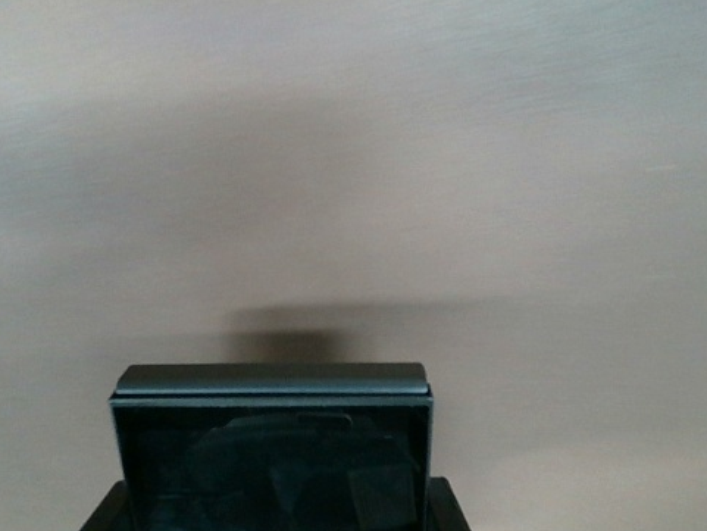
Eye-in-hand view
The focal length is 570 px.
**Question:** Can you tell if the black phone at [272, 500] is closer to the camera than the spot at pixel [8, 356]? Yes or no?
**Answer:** Yes

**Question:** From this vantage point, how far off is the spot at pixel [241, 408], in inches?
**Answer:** 5 inches

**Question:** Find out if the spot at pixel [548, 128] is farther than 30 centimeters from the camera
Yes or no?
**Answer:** No

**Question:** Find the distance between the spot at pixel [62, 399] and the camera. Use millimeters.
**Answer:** 171 millimeters

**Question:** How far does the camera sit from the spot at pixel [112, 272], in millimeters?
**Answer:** 161 millimeters

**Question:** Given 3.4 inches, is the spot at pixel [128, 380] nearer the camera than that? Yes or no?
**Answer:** No

